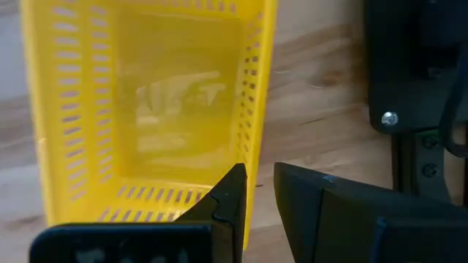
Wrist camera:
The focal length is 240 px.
How far off is the yellow basket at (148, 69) from the hand's fingertips?
Answer:
12.0 cm.
